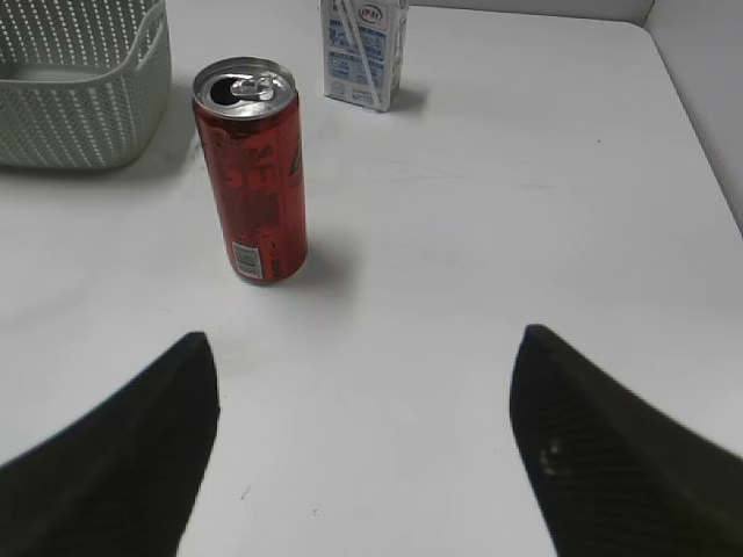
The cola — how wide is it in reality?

5.3 centimeters

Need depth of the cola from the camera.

30.6 centimeters

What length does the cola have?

14.6 centimeters

